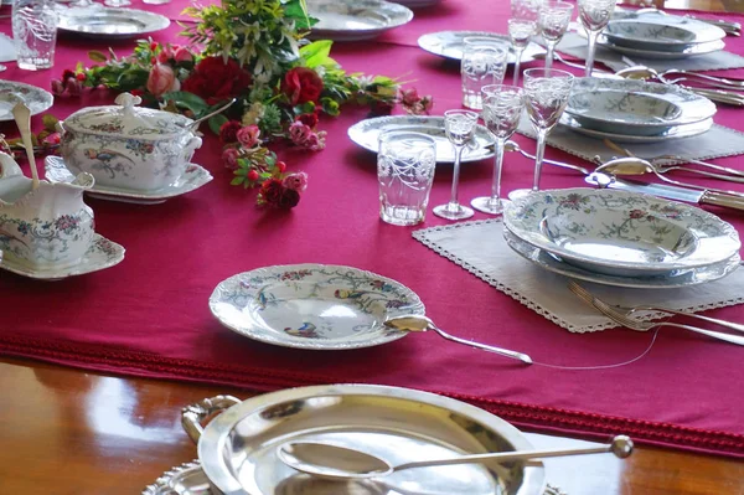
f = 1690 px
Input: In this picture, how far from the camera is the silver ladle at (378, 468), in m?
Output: 1.248 m
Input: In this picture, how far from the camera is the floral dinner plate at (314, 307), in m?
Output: 1.591 m
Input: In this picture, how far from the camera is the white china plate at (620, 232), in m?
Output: 1.767 m
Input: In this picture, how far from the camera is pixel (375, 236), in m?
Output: 1.805 m
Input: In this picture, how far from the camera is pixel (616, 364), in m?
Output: 1.541 m
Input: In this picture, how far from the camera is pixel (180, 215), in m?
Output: 1.845 m
